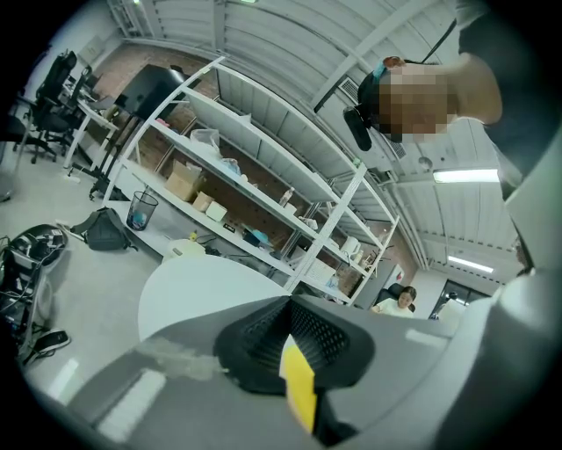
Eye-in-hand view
The spot at pixel [344, 240]: how much farther than the spot at pixel [248, 194] in feet?
Approx. 1.8 feet
The spot at pixel [393, 257]: how much farther than the spot at pixel [177, 128] in feet?
Approx. 4.7 feet
The spot at pixel [274, 140]: how much farther than the spot at pixel [336, 198] in feet?
Approx. 1.0 feet
What's the range from the camera to the spot at pixel [279, 180] in feet?
Approx. 5.2 feet
Between the spot at pixel [336, 198] and the spot at pixel [279, 180], how far is it in feet?
Approx. 2.5 feet
